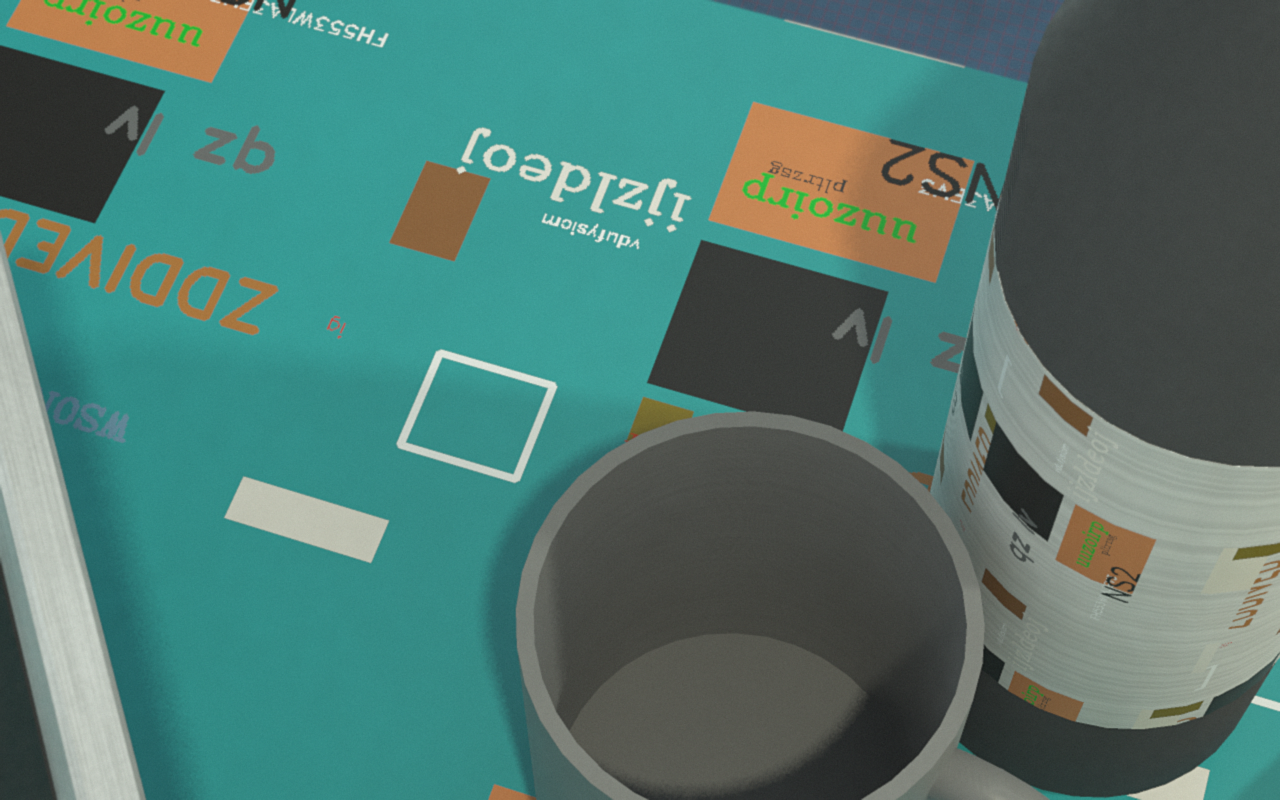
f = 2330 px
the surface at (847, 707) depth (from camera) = 19.2 inches
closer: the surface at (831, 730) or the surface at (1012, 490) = the surface at (1012, 490)
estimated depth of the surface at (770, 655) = 19.4 inches
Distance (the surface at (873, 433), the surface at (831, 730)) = 2.9 inches
